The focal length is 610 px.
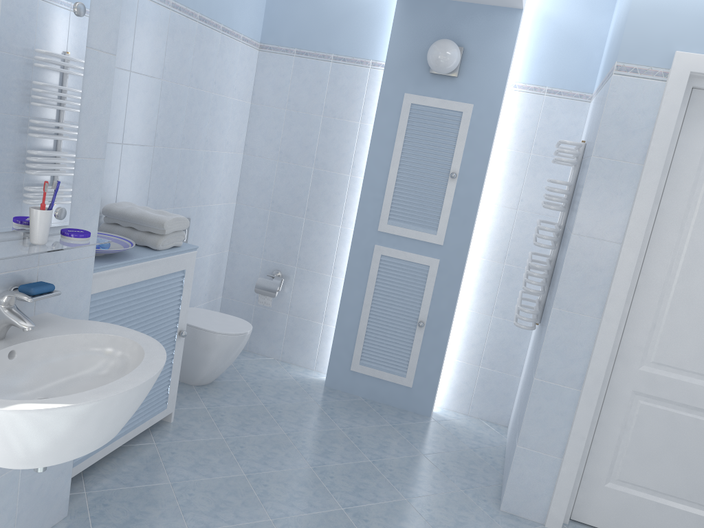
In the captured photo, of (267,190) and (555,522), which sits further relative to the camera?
(267,190)

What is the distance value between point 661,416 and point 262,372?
230cm

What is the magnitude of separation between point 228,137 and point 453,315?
5.82 ft

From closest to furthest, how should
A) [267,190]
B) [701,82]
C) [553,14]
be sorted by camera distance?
1. [701,82]
2. [553,14]
3. [267,190]

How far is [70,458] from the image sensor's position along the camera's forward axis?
59.7 inches

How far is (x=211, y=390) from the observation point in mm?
3545

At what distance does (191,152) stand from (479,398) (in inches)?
90.4

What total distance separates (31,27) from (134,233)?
1.19m

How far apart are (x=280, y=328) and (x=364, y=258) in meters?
0.86

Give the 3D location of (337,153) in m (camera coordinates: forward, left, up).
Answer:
(3.88, 0.09, 0.70)

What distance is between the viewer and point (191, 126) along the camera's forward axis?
3392mm

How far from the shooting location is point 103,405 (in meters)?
1.45

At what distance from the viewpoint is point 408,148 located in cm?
355

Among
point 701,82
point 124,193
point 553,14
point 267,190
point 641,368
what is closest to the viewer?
point 701,82

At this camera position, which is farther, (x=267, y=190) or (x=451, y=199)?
(x=267, y=190)

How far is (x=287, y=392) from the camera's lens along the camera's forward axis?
370 cm

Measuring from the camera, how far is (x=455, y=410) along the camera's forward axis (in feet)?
12.8

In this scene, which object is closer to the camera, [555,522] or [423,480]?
[555,522]

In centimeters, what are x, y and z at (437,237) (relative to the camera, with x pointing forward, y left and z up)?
(357, -50, 15)

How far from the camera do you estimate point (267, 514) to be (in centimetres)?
250

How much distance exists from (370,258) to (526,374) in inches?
44.2

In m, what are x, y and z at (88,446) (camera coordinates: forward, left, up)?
(1.53, 0.66, -0.46)

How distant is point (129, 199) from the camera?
301 cm
